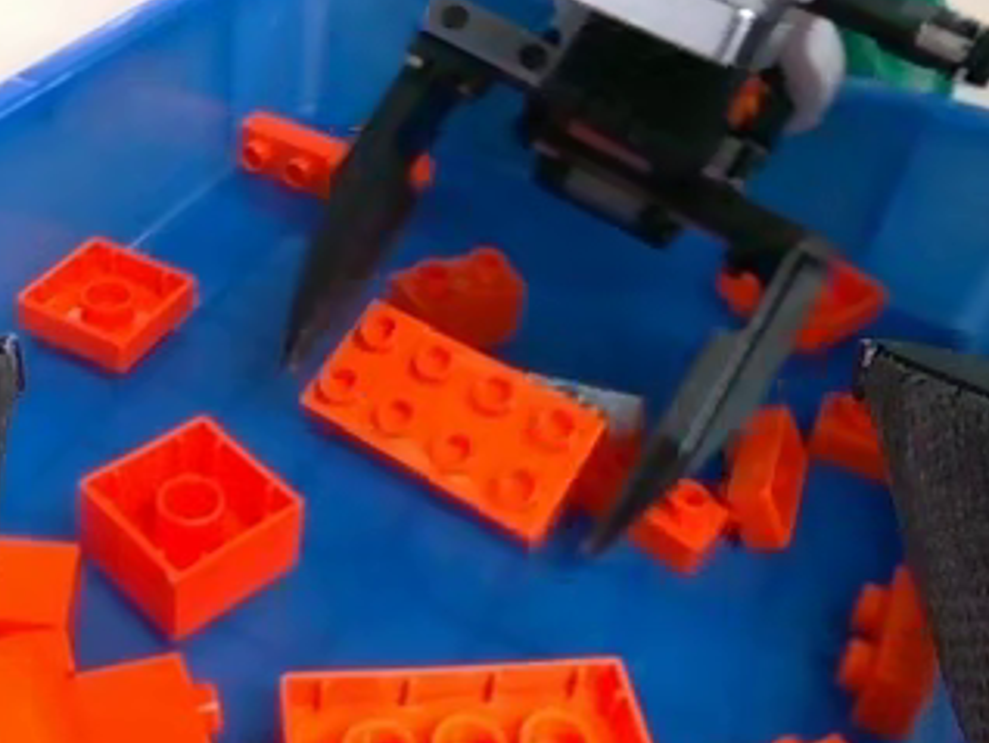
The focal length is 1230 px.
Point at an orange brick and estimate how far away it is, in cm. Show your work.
Pixel: (415, 396)
Opposite edges: (334, 354), (571, 483)
Size in pixels = √((571 - 334)² + (483 - 354)²) = 270 px
True size ≈ 5.8 cm
Depth = focal length · true size / size in pixels = 1230 · 5.8 / 270 = 26.4 cm
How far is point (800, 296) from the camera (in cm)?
24.6
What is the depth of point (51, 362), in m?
0.274
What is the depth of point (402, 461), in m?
0.251
